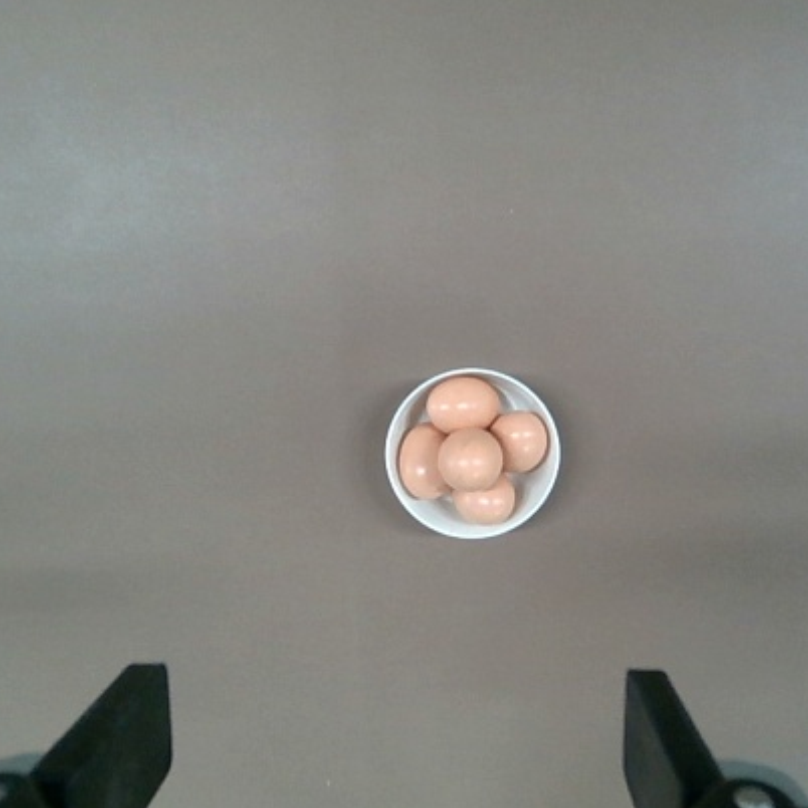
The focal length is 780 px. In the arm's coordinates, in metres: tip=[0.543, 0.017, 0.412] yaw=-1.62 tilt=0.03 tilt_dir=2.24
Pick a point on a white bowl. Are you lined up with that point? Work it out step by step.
White bowl: at (439, 515)
Spot straight below the gripper: (444, 419)
Gap right in the image ≈ -0.006 m
Gap up in the image ≈ -0.070 m
Image right, in the arm's axes = (cos(yaw), sin(yaw)) = (cos(-1.62), sin(-1.62)) = (-0.049, -0.999)
Image up, in the arm's axes = (-sin(yaw), cos(yaw)) = (0.999, -0.049)
Move = gap right · image right + gap up · image up = -0.006 · (-0.049, -0.999) + (-0.070) · (0.999, -0.049) = (-0.070, 0.009) m
Goal = tip + move = (0.543, 0.017) + (-0.070, 0.009) = (0.473, 0.026) m
Distance to move = √((-0.070)² + 0.009²) = 0.071 m
Lined up (within 0.02 m)? 0.071 ≥ 0.02, so no
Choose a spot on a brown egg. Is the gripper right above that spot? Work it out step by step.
Brown egg: at (461, 400)
Spot straight below the gripper: (444, 419)
Gap right in the image ≈ 0.011 m
Gap up in the image ≈ 0.013 m
Image right, in the arm's axes = (cos(yaw), sin(yaw)) = (cos(-1.62), sin(-1.62)) = (-0.049, -0.999)
Image up, in the arm's axes = (-sin(yaw), cos(yaw)) = (0.999, -0.049)
Move = gap right · image right + gap up · image up = 0.011 · (-0.049, -0.999) + 0.013 · (0.999, -0.049) = (0.012, -0.012) m
Goal = tip + move = (0.543, 0.017) + (0.012, -0.012) = (0.555, 0.005) m
Distance to move = √(0.012² + (-0.012)²) = 0.017 m
Lined up (within 0.02 m)? 0.017 < 0.02, so yes
